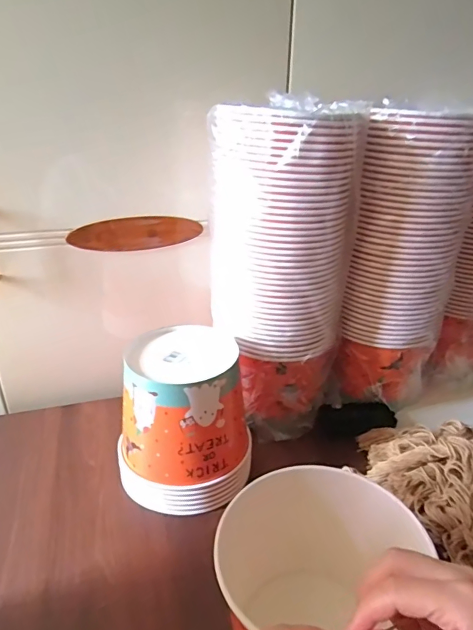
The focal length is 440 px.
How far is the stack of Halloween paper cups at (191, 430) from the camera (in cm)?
53.9
